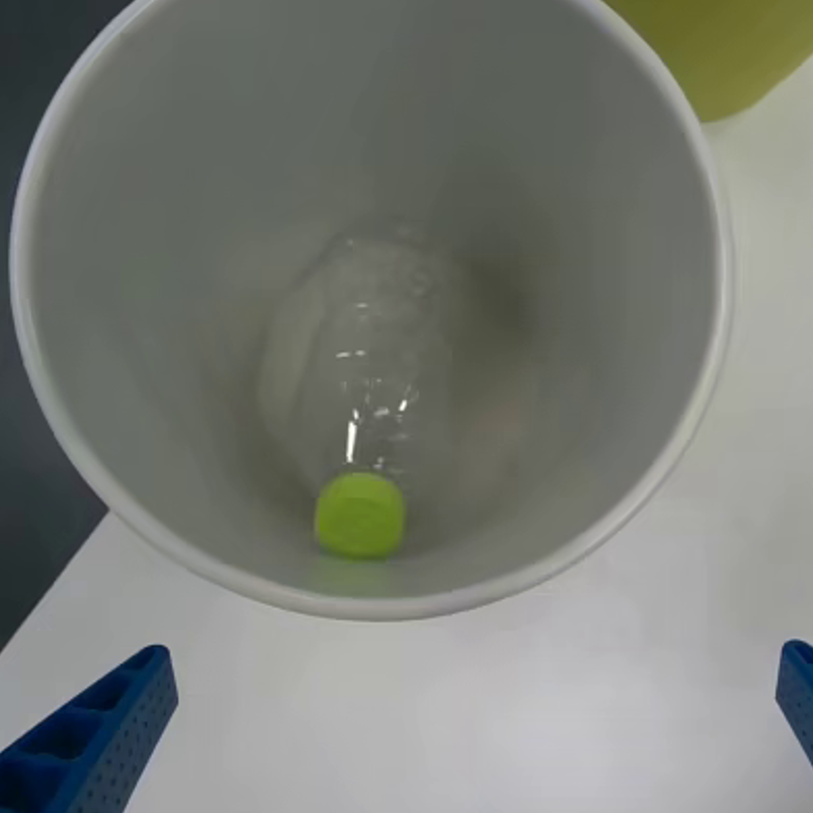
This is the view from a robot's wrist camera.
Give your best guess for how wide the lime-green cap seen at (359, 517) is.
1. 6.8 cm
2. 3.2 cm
2
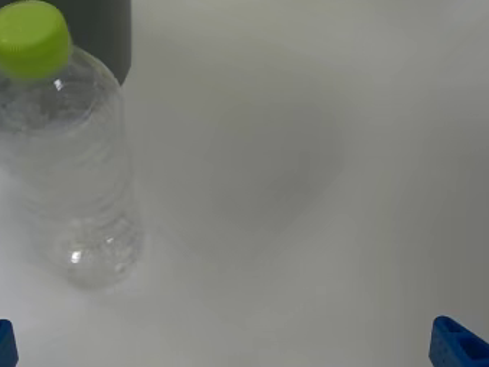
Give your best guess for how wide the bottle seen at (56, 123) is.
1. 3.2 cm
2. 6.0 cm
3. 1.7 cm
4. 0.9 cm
2
